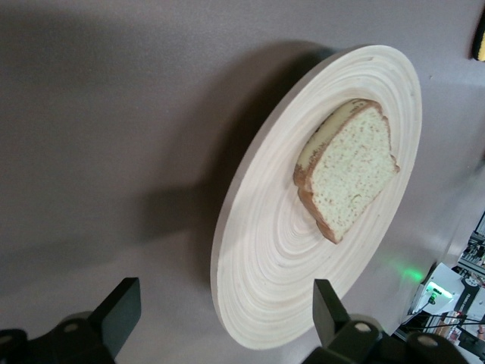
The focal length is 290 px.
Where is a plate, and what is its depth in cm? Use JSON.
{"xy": [270, 248], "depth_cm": 27.6}
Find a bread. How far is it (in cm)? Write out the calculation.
Location: (345, 164)
Endpoints: (307, 210), (385, 118)
Apparent size = √((385 − 307)² + (210 − 118)²) = 121 px
Physical size ≈ 11.2 cm
Depth = focal length × physical size / apparent size = 290 × 11.2 / 121 = 26.8 cm
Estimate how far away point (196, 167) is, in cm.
20.8
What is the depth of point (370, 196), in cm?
33.3
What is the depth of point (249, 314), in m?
0.26
